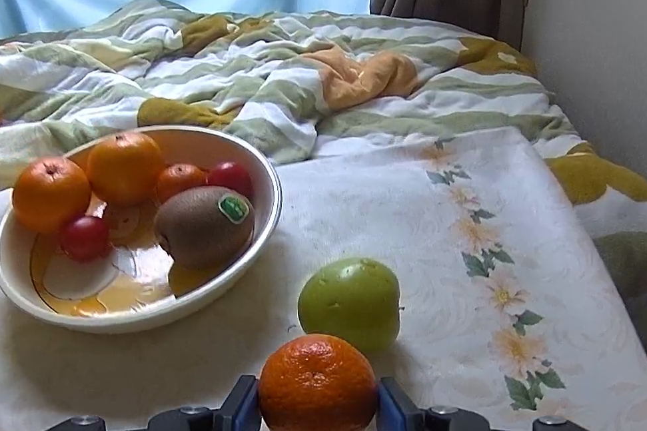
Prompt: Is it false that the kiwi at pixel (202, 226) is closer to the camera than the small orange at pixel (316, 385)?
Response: yes

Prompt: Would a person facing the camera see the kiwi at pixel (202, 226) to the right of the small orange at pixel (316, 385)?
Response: yes

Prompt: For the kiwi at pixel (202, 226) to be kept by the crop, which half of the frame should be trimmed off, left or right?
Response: right

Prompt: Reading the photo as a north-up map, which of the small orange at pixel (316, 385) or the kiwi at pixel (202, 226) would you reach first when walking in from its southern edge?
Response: the small orange

